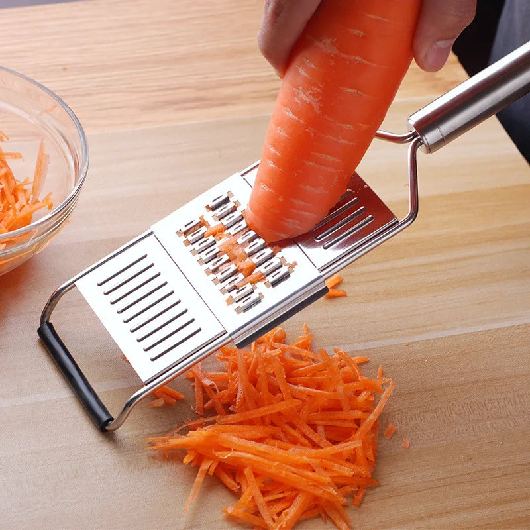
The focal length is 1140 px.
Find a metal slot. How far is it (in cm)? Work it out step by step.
Position in the image: (348, 232)
Edges: (323, 248), (373, 217)
Apparent span = sqrt((373 - 323)^2 + (248 - 217)^2) = 59 px
True span ≈ 3.1 cm
Depth = focal length * true span / apparent span = 1140 * 3.1 / 59 = 59.9 cm
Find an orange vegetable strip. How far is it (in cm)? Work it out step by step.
Position in the image: (259, 412)
Edges: (209, 419), (301, 402)
Apparent span = sqrt((301 - 209)^2 + (419 - 402)^2) = 94 px
True span ≈ 5.0 cm
Depth = focal length * true span / apparent span = 1140 * 5.0 / 94 = 60.6 cm
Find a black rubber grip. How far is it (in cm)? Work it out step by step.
Position in the image: (74, 376)
Edges: (42, 324), (106, 429)
Apparent span = sqrt((106 - 42)^2 + (429 - 324)^2) = 123 px
True span ≈ 6.7 cm
Depth = focal length * true span / apparent span = 1140 * 6.7 / 123 = 62.1 cm
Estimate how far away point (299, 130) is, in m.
0.581
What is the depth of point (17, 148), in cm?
72.0
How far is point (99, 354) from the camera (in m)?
0.645
